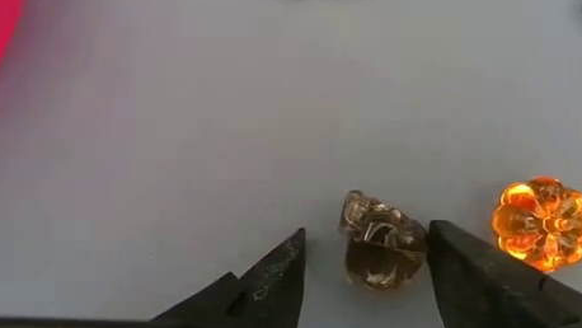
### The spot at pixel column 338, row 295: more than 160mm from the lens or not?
no

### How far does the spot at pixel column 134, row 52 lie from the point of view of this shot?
It's about 118mm away.

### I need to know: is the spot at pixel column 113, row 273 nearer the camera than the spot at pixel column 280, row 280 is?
no

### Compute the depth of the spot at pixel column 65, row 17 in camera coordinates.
Its depth is about 121mm.

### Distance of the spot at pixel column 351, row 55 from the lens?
112mm from the camera.

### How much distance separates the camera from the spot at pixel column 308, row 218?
Depth: 108mm.

